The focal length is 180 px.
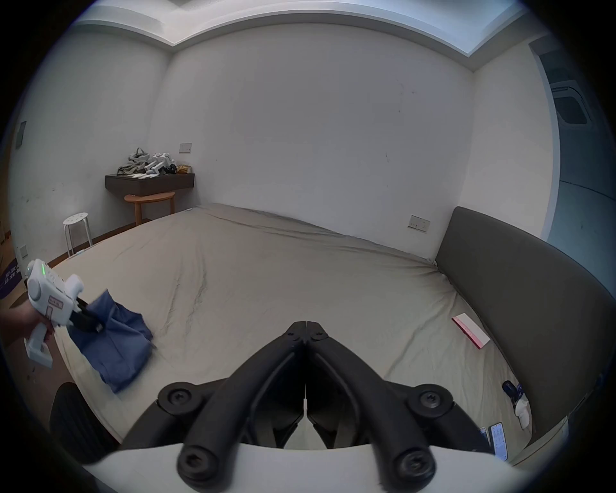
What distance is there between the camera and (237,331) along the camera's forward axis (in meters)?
0.424

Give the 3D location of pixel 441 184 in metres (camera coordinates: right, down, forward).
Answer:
(1.027, -0.477, 1.101)

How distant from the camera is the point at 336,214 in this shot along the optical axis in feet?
4.425

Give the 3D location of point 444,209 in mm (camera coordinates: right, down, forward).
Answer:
(1073, -298, 1159)

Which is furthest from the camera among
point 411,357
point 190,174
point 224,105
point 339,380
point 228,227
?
point 190,174

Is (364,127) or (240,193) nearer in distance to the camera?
(364,127)

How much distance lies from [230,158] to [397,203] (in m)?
1.388

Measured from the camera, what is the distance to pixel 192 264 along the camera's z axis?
0.624m

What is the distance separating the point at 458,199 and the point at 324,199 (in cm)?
111.2

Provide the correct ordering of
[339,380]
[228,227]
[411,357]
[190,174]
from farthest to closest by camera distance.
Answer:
1. [190,174]
2. [228,227]
3. [411,357]
4. [339,380]

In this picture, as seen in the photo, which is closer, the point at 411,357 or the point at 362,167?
the point at 411,357

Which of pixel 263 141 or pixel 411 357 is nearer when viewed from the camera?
pixel 411 357

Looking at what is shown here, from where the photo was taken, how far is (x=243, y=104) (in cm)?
113.9

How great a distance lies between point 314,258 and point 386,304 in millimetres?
413

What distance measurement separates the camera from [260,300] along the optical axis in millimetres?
556

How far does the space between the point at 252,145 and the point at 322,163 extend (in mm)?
579

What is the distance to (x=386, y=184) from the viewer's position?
1.201 meters

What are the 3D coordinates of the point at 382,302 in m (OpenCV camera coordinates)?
(0.299, 0.224, 0.677)

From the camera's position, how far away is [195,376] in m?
0.274

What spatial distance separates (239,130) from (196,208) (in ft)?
2.391

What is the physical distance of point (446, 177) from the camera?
1072 millimetres

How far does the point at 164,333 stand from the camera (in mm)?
332

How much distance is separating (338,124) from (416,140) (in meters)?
0.589
